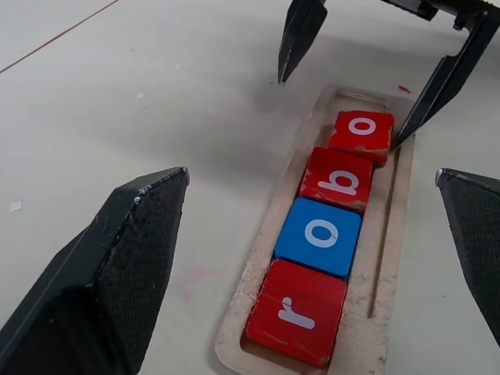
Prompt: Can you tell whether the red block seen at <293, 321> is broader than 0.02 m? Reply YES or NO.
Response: YES

